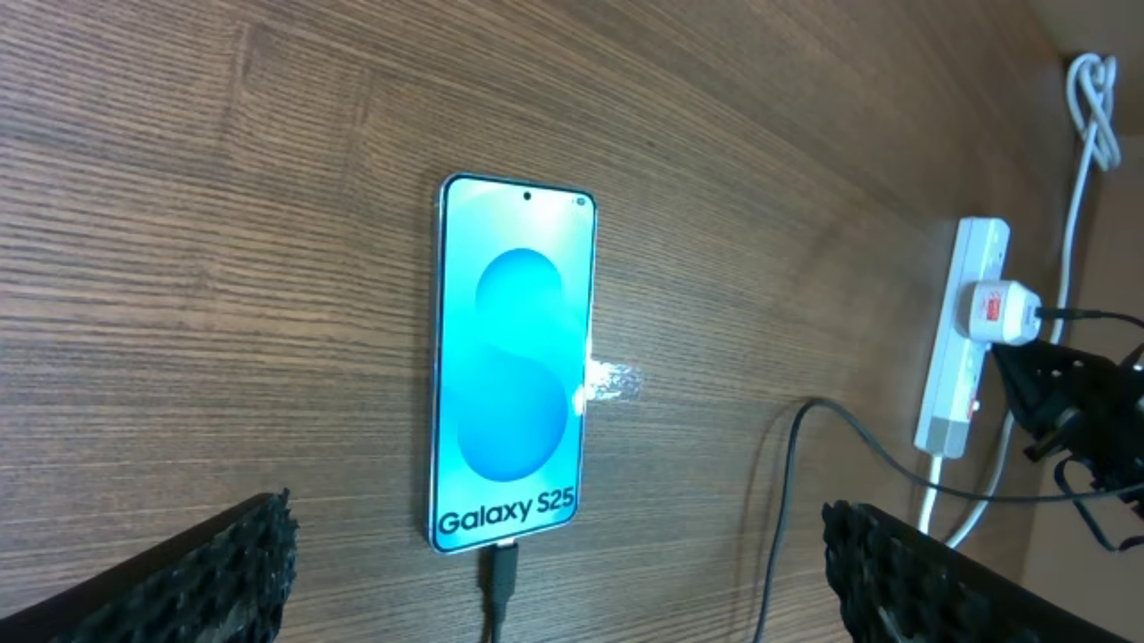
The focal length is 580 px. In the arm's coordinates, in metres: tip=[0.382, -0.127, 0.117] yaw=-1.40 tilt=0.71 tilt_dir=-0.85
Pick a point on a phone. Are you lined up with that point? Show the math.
Phone: pixel (513, 224)
Spot straight below the gripper: (346, 383)
Offset right in the picture ≈ 0.061 m
Offset up in the picture ≈ 0.056 m
Picture right, in the arm's axes = (cos(yaw), sin(yaw)) = (cos(-1.40), sin(-1.40)) = (0.170, -0.985)
Picture up, in the arm's axes = (-sin(yaw), cos(yaw)) = (0.985, 0.170)
Move = offset right × picture right + offset up × picture up = 0.061 × (0.170, -0.985) + 0.056 × (0.985, 0.170) = (0.066, -0.051) m
New position = tip + move = (0.382, -0.127) + (0.066, -0.051) = (0.448, -0.178) m
Distance to move = √(0.066² + (-0.051)²) = 0.083 m
Lined up (within 0.02 m)? 0.083 ≥ 0.02, so no
